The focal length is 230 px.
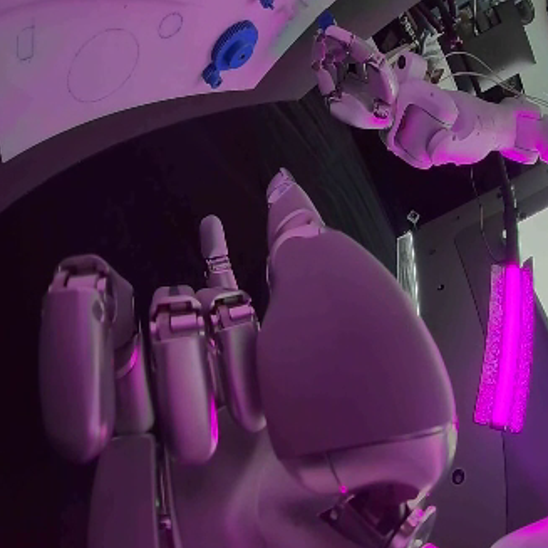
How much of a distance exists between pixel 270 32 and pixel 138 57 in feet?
0.62

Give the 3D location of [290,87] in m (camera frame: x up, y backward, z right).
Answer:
(0.399, -0.523, 0.044)

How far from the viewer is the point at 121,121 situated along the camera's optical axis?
0.20m

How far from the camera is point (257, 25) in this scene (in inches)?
8.22

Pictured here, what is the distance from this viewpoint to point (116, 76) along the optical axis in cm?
13.5

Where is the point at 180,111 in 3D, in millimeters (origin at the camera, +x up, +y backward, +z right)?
(186, -275, -136)

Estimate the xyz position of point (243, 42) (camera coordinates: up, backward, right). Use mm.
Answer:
(209, -202, -35)

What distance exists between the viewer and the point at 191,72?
0.697 feet

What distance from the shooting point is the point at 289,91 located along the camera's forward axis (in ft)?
1.77

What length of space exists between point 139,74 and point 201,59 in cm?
8.0

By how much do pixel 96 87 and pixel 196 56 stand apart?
113 millimetres

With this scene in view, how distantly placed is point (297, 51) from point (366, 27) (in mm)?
245

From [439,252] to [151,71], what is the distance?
239.5cm

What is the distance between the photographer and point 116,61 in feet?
0.40

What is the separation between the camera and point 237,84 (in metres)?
0.32

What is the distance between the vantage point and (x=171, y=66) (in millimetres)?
179

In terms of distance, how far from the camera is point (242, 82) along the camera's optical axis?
1.062ft
